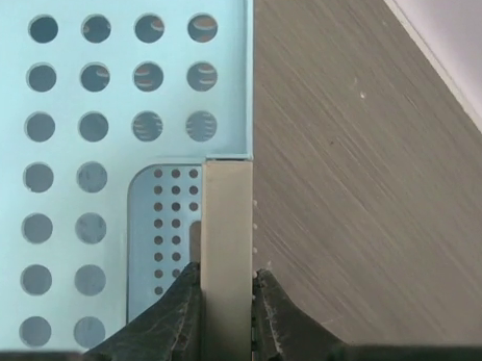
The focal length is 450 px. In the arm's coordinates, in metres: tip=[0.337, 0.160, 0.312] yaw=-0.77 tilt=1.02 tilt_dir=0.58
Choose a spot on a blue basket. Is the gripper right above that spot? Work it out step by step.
Blue basket: at (112, 71)
Spot straight below the gripper: (128, 274)
Gap right in the image ≈ -0.040 m
Gap up in the image ≈ 0.064 m
Image right, in the arm's axes = (cos(yaw), sin(yaw)) = (cos(-0.77), sin(-0.77)) = (0.718, -0.696)
Image up, in the arm's axes = (-sin(yaw), cos(yaw)) = (0.696, 0.718)
Move = gap right × image right + gap up × image up = -0.040 × (0.718, -0.696) + 0.064 × (0.696, 0.718) = (0.016, 0.074) m
Target = tip + move = (0.337, 0.160) + (0.016, 0.074) = (0.353, 0.234) m
Length of the move = √(0.016² + 0.074²) = 0.076 m
Lined up (within 0.02 m)? 0.076 ≥ 0.02, so no
